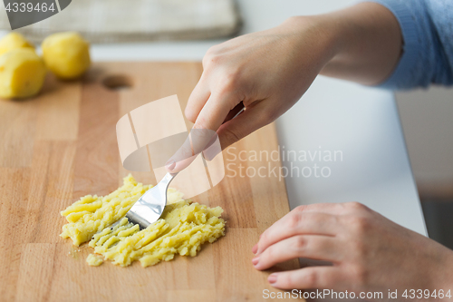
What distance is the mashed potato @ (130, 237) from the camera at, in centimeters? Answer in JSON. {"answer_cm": 54.9}
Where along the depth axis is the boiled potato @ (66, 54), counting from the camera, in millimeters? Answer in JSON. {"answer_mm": 705}
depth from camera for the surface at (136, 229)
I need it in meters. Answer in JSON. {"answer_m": 0.561}
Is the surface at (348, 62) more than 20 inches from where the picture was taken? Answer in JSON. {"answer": true}
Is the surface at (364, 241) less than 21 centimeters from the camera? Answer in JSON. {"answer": false}
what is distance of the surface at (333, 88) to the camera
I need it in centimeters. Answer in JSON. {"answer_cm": 75.7}
